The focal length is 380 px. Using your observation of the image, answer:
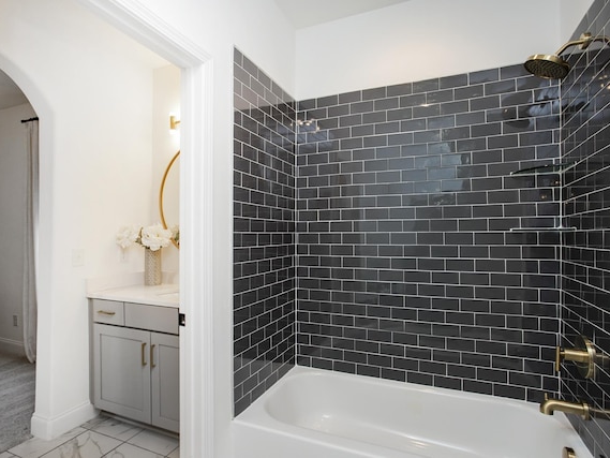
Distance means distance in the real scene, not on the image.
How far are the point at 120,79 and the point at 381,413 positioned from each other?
2974 millimetres

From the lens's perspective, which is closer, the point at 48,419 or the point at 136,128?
the point at 48,419

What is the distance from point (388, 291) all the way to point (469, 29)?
1.54m

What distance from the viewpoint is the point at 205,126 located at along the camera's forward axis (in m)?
1.62

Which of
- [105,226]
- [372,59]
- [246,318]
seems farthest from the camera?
[105,226]

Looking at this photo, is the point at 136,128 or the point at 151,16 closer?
the point at 151,16

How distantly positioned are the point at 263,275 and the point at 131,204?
1514mm

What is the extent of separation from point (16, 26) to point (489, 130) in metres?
2.79

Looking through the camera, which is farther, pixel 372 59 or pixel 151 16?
pixel 372 59

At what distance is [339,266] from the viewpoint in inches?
93.4

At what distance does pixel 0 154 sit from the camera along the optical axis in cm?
419

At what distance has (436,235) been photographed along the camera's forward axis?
213cm

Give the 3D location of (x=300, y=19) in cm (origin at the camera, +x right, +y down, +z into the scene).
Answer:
(-3, -133, 239)

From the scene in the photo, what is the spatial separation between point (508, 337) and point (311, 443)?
117cm

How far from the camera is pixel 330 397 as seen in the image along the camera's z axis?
232 centimetres

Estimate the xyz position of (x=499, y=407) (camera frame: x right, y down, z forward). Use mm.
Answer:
(1016, 932, 1971)

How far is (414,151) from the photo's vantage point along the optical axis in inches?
85.8

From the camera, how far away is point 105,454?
7.18 ft

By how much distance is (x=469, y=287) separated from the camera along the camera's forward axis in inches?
81.6

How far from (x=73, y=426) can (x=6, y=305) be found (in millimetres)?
2577

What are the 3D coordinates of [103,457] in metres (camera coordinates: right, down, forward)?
(-1.16, 1.31, 2.16)

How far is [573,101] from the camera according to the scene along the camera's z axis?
5.63 ft

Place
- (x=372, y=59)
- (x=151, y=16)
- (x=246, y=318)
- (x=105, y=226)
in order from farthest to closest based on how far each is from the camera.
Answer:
(x=105, y=226), (x=372, y=59), (x=246, y=318), (x=151, y=16)
